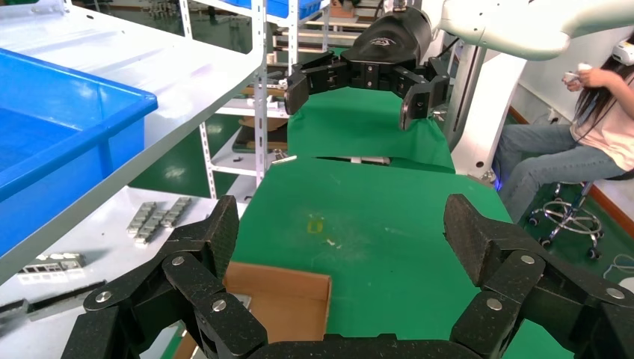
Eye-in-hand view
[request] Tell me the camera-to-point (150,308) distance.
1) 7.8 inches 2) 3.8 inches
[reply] 2
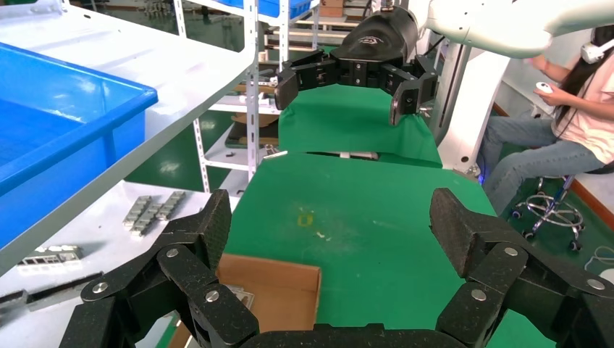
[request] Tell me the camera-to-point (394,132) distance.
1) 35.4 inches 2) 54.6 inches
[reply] 2
